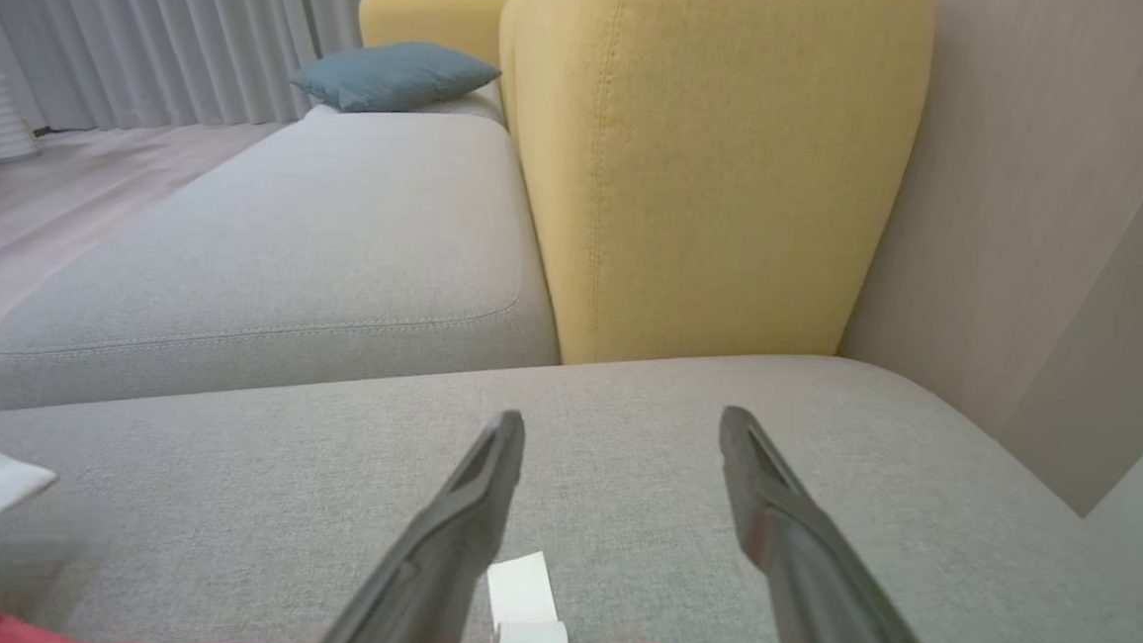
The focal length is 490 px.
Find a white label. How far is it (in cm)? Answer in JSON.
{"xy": [522, 602], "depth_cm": 20.1}
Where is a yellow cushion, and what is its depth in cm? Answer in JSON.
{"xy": [714, 169], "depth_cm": 38.1}
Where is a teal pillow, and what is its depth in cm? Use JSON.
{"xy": [393, 74], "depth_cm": 128.6}
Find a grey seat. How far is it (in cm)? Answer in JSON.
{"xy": [278, 238], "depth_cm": 53.4}
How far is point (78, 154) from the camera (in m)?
2.25
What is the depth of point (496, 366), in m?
0.51
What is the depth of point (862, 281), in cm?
49.6
